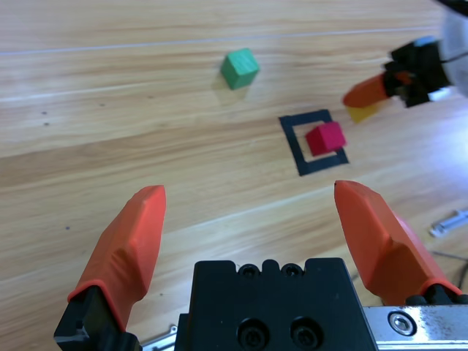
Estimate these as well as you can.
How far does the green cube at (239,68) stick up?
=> 4.1cm
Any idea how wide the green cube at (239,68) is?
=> 5.3cm
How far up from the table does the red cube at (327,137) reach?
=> 4.4cm
